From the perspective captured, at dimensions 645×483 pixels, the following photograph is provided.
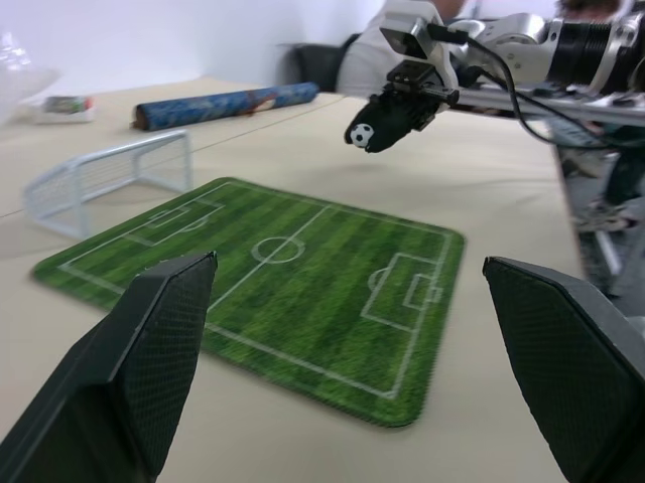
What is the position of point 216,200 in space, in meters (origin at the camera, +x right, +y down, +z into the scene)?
(-0.092, -0.036, 0.344)

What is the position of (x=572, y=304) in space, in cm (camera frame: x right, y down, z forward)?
(4.4, 1.1, 6.9)

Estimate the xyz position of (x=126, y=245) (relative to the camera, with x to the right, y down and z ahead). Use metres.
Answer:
(-0.133, 0.002, 0.269)

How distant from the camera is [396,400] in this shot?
0.566 feet

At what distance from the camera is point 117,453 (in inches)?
2.37

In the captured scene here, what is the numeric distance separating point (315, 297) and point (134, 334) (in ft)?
0.573

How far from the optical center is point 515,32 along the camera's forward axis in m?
0.361

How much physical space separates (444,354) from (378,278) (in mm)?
69

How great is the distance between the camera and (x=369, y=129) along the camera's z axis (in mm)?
418

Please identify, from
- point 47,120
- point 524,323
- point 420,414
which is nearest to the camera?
point 524,323

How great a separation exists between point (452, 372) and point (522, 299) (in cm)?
12.0

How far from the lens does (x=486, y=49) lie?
14.46 inches

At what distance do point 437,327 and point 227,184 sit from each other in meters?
0.245

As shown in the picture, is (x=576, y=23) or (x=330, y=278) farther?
(x=576, y=23)

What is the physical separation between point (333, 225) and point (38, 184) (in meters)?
0.207

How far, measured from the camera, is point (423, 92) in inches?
15.54

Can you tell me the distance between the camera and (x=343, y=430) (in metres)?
0.161

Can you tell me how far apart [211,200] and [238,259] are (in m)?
0.101

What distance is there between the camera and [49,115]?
534mm

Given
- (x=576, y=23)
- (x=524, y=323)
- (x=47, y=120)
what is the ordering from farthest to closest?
(x=47, y=120)
(x=576, y=23)
(x=524, y=323)

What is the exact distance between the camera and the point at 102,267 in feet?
0.802

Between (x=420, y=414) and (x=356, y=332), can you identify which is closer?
(x=420, y=414)
